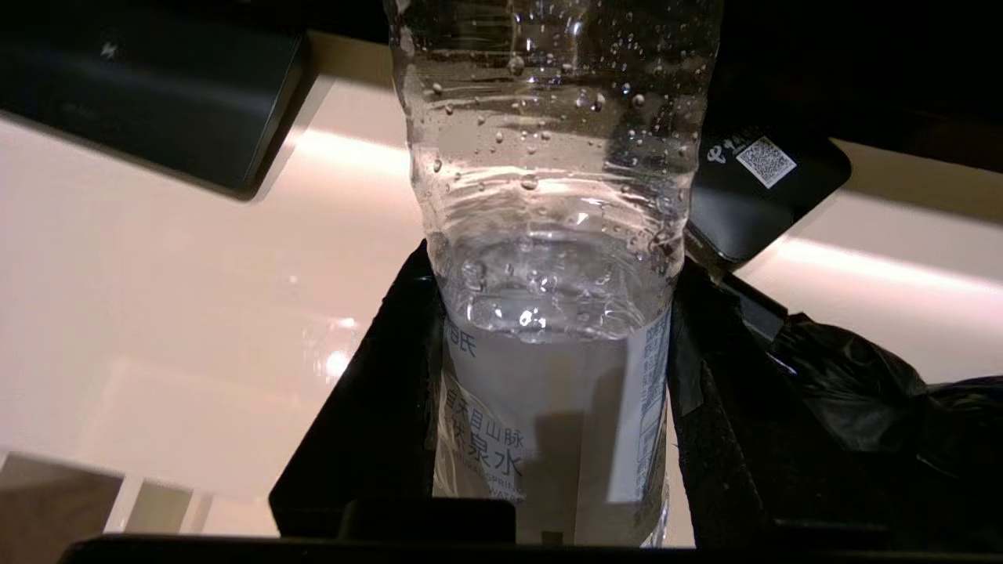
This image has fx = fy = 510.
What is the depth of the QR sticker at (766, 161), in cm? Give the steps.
Real span ~ 2.3 cm
Edges: (750, 145), (783, 177)
Span in the image = sqrt((783 - 750)**2 + (177 - 145)**2) = 46 px
Distance from the camera = focal length * real span / span in the image = 510 * 2.3 / 46 = 25.5 cm
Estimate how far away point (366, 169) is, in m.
0.290
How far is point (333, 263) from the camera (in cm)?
27.6
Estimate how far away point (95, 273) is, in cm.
26.9
